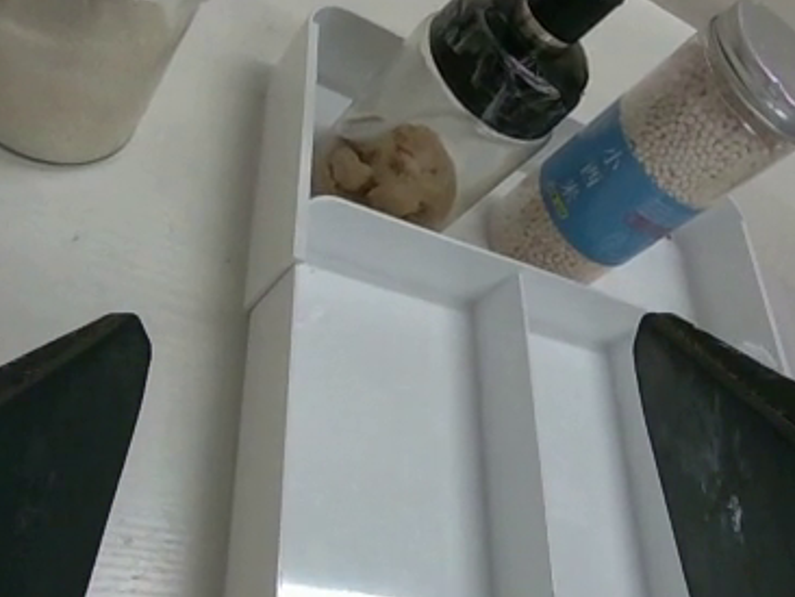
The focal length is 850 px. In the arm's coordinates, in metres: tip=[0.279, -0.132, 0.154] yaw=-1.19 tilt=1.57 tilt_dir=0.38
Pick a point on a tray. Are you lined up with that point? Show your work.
Tray: pixel (457, 569)
Spot straight below the gripper: (118, 558)
Gap right in the image ≈ 0.117 m
Gap up in the image ≈ 0.018 m
Image right, in the arm's axes = (cos(yaw), sin(yaw)) = (cos(-1.19), sin(-1.19)) = (0.372, -0.928)
Image up, in the arm's axes = (-sin(yaw), cos(yaw)) = (0.928, 0.372)
Move = gap right × image right + gap up × image up = 0.117 × (0.372, -0.928) + 0.018 × (0.928, 0.372) = (0.060, -0.102) m
New position = tip + move = (0.279, -0.132) + (0.060, -0.102) = (0.339, -0.234) m
Length of the move = √(0.060² + (-0.102)²) = 0.118 m
Lined up (within 0.02 m)? 0.118 ≥ 0.02, so no
